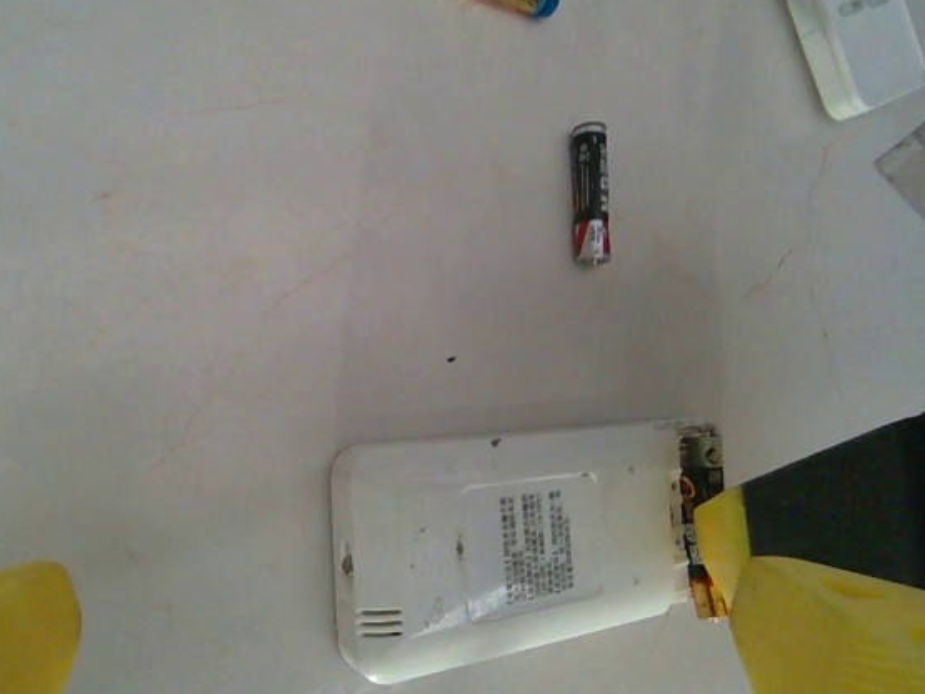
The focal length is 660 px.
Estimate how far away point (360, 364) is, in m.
0.167
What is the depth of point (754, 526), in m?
0.148
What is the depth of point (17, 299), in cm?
13.6
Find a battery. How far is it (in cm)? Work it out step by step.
Location: (589, 167)
Opposite edges: (587, 124), (592, 264)
Size in pixels = √((592 − 587)² + (264 − 124)²) = 140 px
True size ≈ 4.3 cm
Distance from the camera = focal length × true size ÷ size in pixels = 660 × 4.3 ÷ 140 = 20.3 cm
